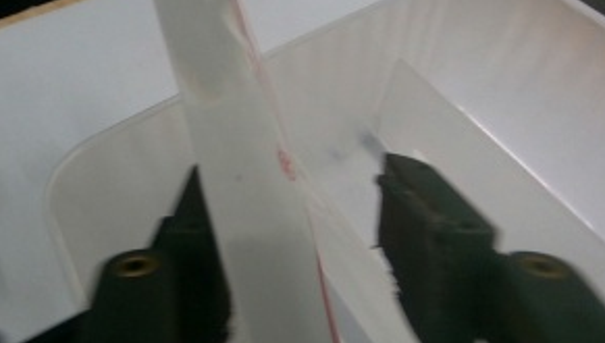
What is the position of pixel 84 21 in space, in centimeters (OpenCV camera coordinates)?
(-16.5, -11.3, 32.7)

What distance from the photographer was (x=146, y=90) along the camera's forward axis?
0.962 feet

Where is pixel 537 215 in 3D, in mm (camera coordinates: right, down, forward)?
(102, 19, 204)

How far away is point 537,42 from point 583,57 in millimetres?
22

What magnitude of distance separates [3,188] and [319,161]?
0.186 m

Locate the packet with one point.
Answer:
(213,50)

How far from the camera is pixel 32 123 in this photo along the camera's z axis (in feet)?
0.907

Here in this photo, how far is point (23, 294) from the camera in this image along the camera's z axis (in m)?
0.221

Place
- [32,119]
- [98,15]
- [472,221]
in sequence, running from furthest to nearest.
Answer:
1. [98,15]
2. [32,119]
3. [472,221]

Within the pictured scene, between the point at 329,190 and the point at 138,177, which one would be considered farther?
the point at 329,190

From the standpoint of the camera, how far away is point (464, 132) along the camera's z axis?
0.218 m

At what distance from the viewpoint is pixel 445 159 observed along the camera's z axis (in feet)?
0.780

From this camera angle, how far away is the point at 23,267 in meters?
0.228

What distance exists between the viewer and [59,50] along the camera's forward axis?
12.23 inches

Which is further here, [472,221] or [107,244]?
[107,244]

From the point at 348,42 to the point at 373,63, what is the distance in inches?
1.09

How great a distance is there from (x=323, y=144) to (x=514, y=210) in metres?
0.104

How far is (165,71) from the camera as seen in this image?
0.303 m
